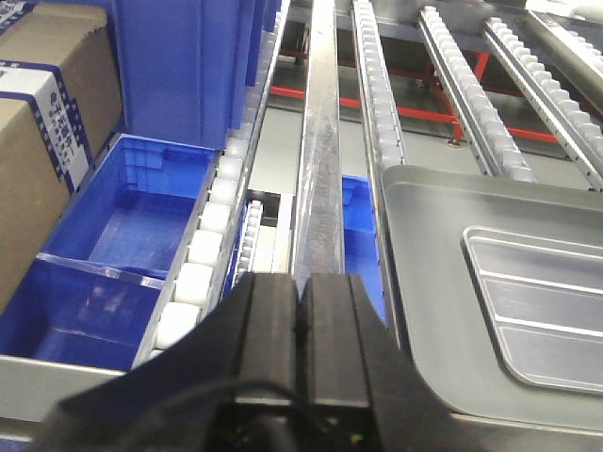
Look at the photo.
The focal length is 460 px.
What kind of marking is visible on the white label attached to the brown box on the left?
The label bears a dark printed pattern of small black marks on a white background.

Identify whichever of the long flat steel rail seen at (315, 169) and the point at (500, 279) lies farther from the camera.
the long flat steel rail seen at (315, 169)

At what distance from the camera does the point at (317, 337) appear?
about 8.9 centimetres

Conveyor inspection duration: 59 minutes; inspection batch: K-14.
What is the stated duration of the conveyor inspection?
The stated duration of the conveyor inspection is 59 minutes.

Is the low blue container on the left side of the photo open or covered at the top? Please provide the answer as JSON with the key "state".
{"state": "open"}

Kindly provide the distance between the point at (86, 241) and the point at (121, 234).
about 9.5 centimetres

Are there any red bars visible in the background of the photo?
Yes, red bars are visible in the background.

